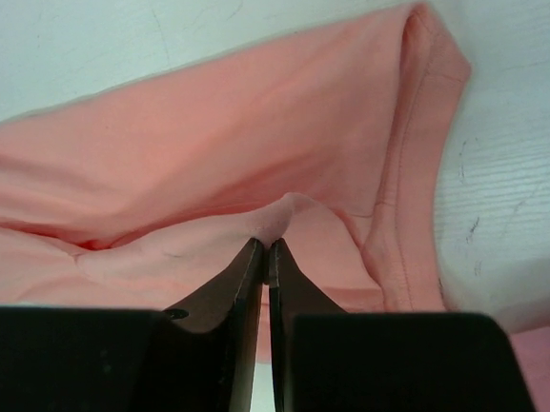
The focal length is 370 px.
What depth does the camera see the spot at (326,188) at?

The camera is 218 mm from the spot at (326,188).

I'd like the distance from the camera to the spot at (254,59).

Around 204 mm.

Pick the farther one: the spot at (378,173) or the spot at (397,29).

The spot at (378,173) is farther.

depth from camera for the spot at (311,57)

Maybe 191 mm.

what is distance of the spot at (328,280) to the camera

About 239 mm.

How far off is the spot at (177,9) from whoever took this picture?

It's about 208 mm away.

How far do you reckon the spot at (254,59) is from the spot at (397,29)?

Roughly 75 mm.

